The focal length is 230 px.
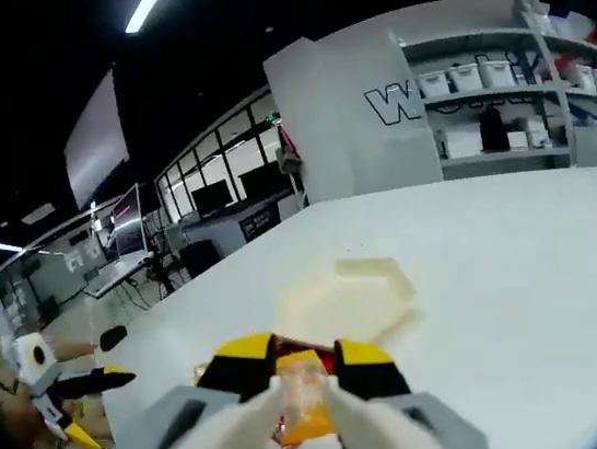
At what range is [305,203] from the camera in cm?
295.6

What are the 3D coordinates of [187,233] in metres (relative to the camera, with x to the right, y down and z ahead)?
(-1.470, 0.113, 2.795)

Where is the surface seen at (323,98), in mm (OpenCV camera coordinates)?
(278, -1474, 2377)

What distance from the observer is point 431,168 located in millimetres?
889

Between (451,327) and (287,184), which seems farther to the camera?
(287,184)

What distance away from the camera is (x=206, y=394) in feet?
0.166

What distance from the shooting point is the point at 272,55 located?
244.3 centimetres

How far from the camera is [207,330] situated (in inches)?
14.88

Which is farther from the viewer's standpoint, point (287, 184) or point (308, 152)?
point (287, 184)

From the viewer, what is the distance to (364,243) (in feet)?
1.752

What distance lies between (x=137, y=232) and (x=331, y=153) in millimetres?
2307

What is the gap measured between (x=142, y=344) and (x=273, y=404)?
49.2 cm

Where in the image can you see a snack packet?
(304, 403)

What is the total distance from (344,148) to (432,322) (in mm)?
2495

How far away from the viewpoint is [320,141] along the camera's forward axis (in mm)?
2579

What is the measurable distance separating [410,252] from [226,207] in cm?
299.2

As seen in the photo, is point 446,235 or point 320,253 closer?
point 446,235

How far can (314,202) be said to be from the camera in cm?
288.9
